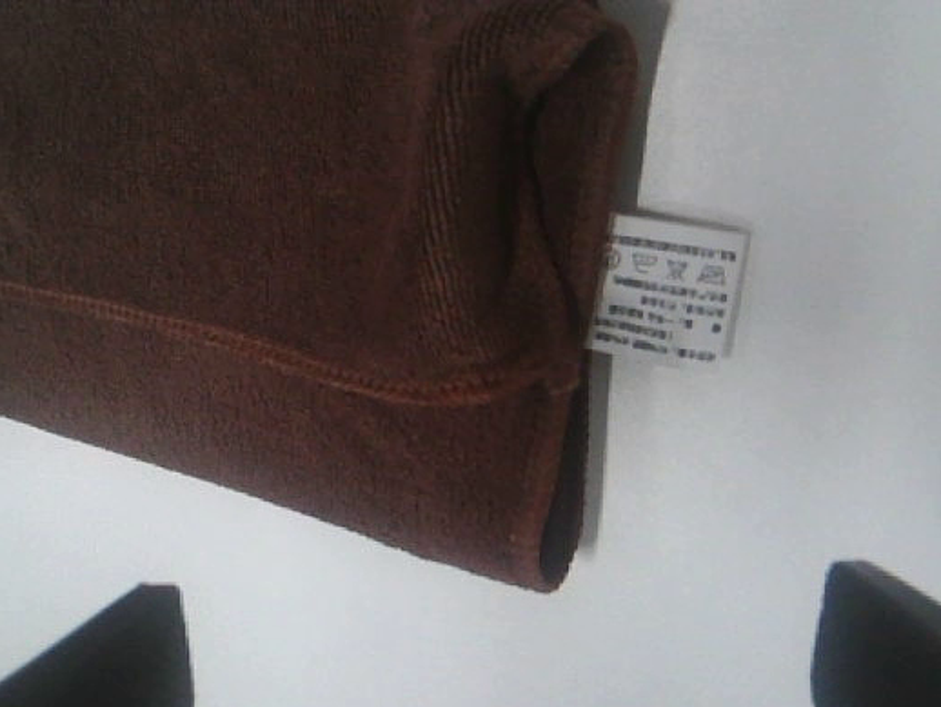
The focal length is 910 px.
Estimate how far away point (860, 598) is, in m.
0.106
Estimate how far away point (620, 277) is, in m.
0.170
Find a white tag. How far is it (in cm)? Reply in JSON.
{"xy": [669, 295], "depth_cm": 16.7}
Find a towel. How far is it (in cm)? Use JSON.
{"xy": [266, 249], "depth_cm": 18.8}
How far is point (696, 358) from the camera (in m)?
0.169
